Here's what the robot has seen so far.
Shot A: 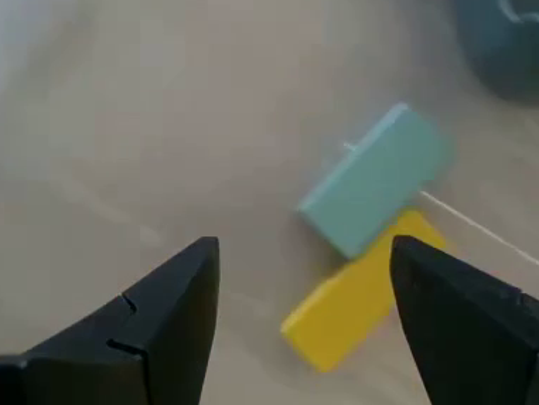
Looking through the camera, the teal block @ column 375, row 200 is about 7 in away.
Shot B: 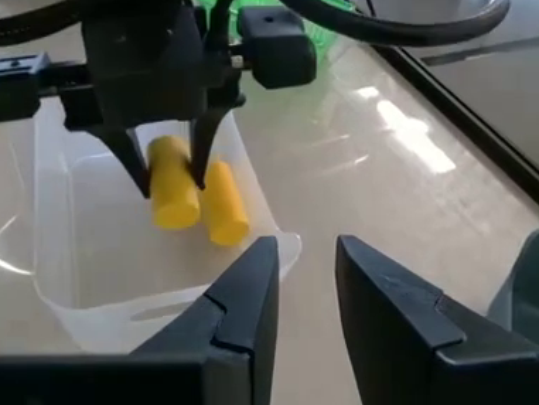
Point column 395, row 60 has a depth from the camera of 22 in.
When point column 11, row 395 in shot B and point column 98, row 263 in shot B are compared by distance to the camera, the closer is point column 11, row 395 in shot B.
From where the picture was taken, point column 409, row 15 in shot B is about 99 in away.
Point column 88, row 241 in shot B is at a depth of 13 in.
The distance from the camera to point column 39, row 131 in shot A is 8 in.
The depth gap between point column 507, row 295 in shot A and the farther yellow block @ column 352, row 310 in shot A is 4 in.
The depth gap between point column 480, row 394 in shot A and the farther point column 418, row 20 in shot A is 5 in.
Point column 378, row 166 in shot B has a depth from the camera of 17 in.
